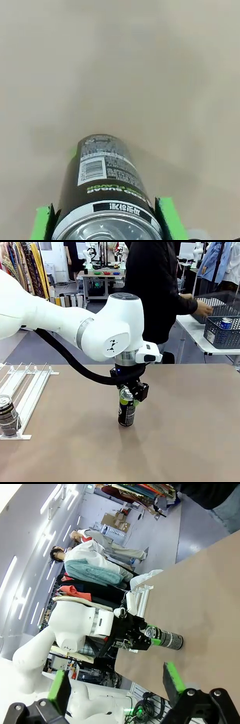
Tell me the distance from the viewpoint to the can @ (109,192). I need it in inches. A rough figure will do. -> 5 in.
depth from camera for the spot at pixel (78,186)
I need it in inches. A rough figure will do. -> 5 in.
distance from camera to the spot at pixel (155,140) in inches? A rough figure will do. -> 10 in.
